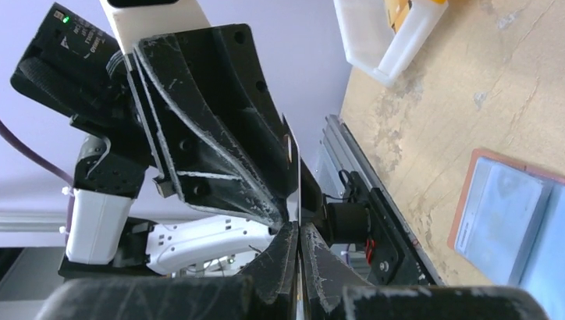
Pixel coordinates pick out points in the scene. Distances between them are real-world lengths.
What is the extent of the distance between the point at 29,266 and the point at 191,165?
4037 mm

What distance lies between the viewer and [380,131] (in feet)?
1.676

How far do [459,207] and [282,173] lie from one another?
0.779 ft

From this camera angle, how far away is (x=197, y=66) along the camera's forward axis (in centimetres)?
19.4

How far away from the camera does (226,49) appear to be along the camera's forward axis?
0.652ft

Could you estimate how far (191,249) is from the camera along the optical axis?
469mm

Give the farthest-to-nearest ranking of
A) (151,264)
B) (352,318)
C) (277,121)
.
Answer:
(151,264), (277,121), (352,318)

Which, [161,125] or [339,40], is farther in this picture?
[339,40]

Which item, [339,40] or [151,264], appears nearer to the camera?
[151,264]

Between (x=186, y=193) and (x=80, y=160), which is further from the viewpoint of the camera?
(x=80, y=160)

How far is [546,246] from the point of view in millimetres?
231

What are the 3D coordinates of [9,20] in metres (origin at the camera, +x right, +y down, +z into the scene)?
(-0.426, -0.218, 0.564)

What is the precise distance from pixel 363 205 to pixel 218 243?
217 millimetres

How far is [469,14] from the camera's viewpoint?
332 mm

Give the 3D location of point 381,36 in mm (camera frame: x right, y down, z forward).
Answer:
(140, -174, 473)

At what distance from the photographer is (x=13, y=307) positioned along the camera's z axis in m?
2.881

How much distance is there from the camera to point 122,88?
25.9cm

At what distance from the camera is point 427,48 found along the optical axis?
40.2 centimetres

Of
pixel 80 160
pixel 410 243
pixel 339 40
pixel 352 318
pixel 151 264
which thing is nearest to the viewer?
pixel 352 318

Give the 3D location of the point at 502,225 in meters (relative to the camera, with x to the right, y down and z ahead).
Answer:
(0.182, 0.055, 0.265)

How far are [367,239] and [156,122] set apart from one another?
1.233ft

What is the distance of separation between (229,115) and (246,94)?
15 millimetres

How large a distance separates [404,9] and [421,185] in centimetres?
22.2
